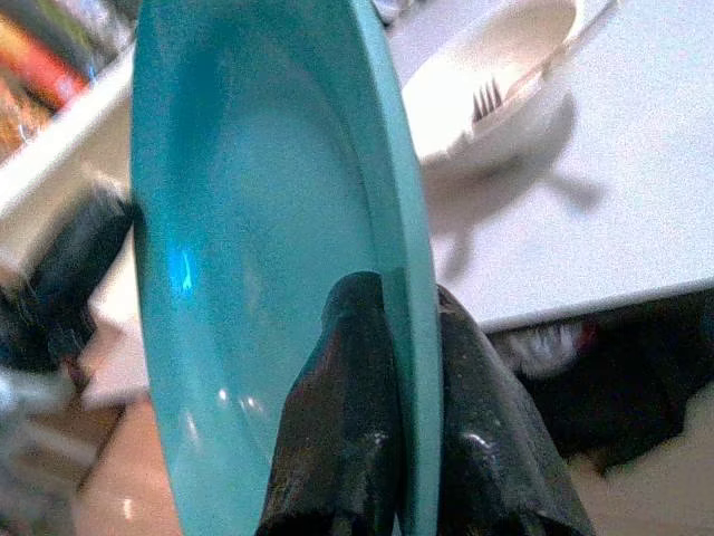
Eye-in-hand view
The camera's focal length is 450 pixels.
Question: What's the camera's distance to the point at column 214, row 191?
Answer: Approx. 18.8 cm

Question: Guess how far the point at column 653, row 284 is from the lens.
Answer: Approx. 19.1 cm

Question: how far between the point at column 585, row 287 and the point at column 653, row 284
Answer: Approx. 3.0 cm

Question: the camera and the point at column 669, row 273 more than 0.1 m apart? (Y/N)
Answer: Y

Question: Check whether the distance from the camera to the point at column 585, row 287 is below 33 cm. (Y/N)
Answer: Y

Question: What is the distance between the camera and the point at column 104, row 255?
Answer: Approx. 20.8 cm

